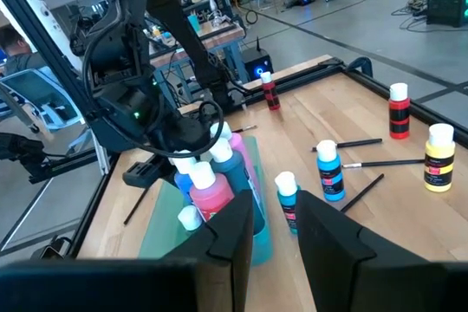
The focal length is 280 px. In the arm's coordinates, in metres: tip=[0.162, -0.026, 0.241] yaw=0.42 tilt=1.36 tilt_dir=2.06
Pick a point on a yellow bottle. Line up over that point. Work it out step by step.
Yellow bottle: pixel (439, 146)
Spot straight below the gripper: below the picture
Error right in the picture ≈ 0.186 m
Error up in the picture ≈ 0.228 m
Picture right, in the arm's axes = (cos(yaw), sin(yaw)) = (cos(0.42), sin(0.42)) = (0.913, 0.408)
Picture up, in the arm's axes = (-sin(yaw), cos(yaw)) = (-0.408, 0.913)
Move = error right * picture right + error up * picture up = 0.186 * (0.913, 0.408) + 0.228 * (-0.408, 0.913) = (0.077, 0.284) m
Target = tip + move = (0.162, -0.026) + (0.077, 0.284) = (0.239, 0.258) m
Length of the move = sqrt(0.077^2 + 0.284^2) = 0.294 m
Already lined up (within 0.02 m)? 0.294 >= 0.02, so no
